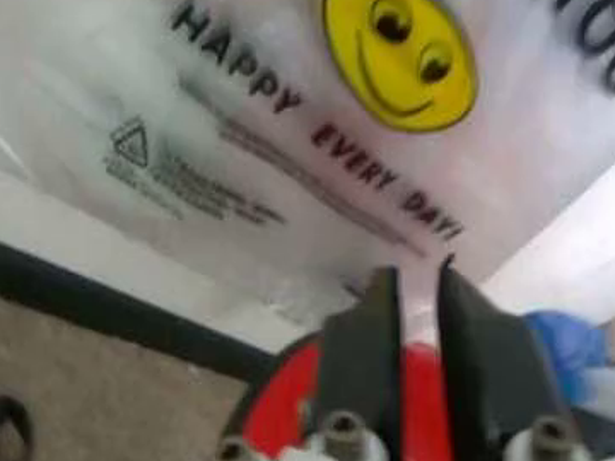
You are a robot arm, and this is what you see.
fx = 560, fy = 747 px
Of the pair the surface at (409,4) and the surface at (475,169), the one farther out is the surface at (475,169).
The range from the camera to the surface at (397,215) is 374 mm.
Looking through the camera, the surface at (270,120) is about 321 mm away.
The z-distance from the camera to the surface at (120,33) is 289 mm.
